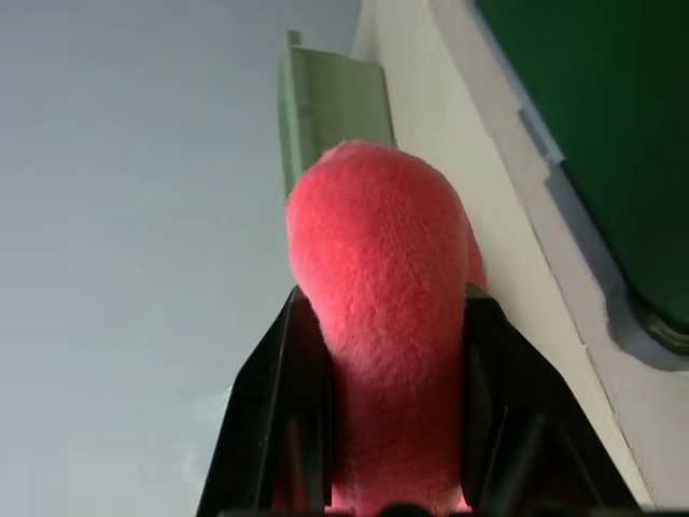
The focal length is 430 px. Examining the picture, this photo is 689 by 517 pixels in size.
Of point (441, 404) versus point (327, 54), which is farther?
point (327, 54)

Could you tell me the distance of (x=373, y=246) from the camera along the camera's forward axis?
66 mm

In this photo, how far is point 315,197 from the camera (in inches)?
2.80

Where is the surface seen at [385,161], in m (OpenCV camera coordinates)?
(0.007, -0.017, 0.073)

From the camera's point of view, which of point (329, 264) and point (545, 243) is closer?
point (329, 264)

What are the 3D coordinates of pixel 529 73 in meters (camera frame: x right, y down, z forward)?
(0.090, -0.092, 0.205)

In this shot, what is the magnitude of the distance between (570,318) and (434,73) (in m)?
0.290

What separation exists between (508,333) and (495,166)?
0.296m

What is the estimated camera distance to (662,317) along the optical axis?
146 millimetres

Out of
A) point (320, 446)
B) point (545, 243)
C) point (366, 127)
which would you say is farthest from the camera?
point (366, 127)

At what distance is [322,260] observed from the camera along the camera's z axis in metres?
0.069

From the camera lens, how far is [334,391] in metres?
0.069

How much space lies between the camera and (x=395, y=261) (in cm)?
6.5

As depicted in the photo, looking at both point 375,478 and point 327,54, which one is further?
point 327,54

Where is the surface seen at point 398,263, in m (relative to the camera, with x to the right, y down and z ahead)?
(0.008, 0.000, 0.065)

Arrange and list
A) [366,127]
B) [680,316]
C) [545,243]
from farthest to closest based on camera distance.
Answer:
[366,127] > [545,243] > [680,316]

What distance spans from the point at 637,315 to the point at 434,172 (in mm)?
124

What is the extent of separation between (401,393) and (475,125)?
1.125 ft

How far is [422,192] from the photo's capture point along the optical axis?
72 mm

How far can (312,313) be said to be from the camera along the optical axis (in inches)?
3.02

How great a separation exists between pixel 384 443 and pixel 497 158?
30.9 centimetres

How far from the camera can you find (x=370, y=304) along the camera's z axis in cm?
6.5

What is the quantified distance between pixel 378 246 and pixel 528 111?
0.181 metres
